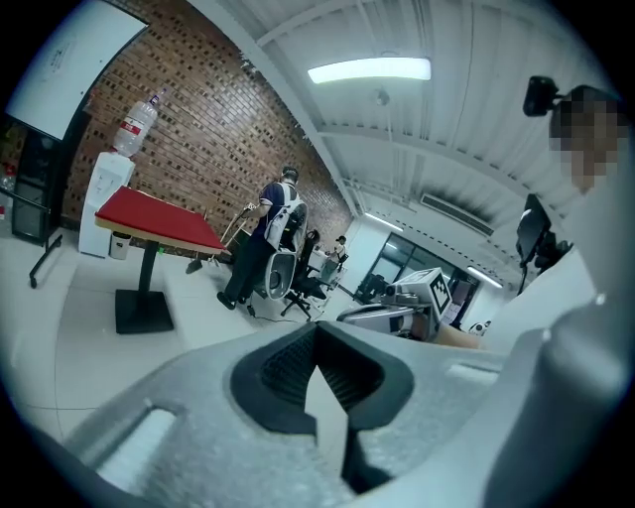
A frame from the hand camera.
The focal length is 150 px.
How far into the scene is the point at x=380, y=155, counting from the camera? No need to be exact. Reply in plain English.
It's about 2.4 m away.
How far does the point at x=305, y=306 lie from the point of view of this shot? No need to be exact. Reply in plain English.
Depth: 2.3 m.
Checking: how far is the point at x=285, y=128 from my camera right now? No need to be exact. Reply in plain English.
1.8 m.
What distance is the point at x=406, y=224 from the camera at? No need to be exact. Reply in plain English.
4.2 m.
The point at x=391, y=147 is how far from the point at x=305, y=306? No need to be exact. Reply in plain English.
Roughly 3.0 m in a straight line.
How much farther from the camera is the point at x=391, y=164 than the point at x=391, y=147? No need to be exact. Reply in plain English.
By about 0.4 m.
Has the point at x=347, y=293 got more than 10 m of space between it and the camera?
No.
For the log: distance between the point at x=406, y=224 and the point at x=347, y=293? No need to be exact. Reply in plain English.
Estimated: 2.8 m.
